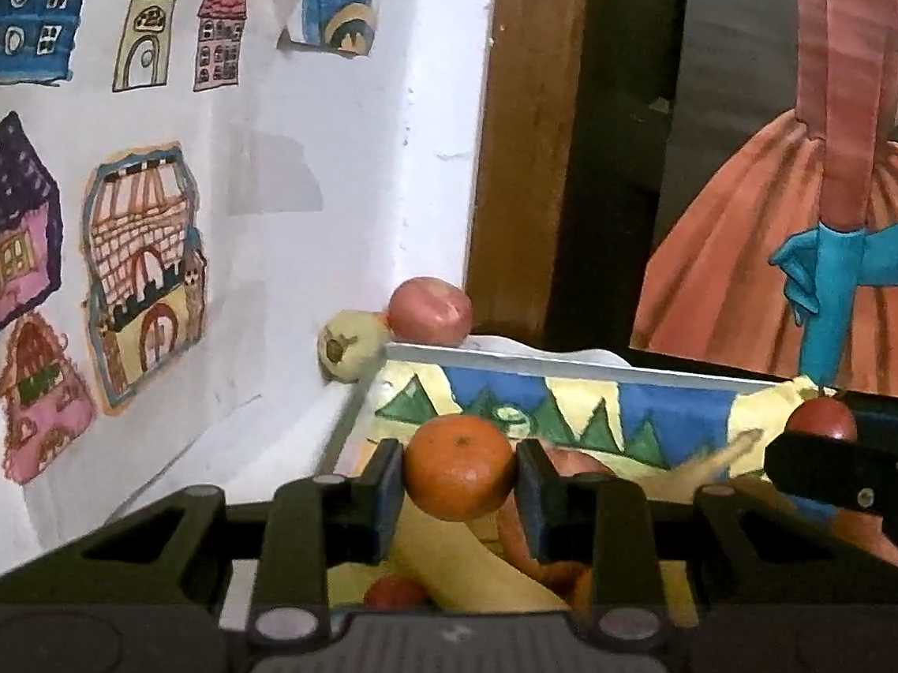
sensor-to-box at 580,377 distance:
16 inches.
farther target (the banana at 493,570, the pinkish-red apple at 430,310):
The pinkish-red apple.
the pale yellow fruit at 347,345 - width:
2 inches.
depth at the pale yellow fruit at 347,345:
16 inches.
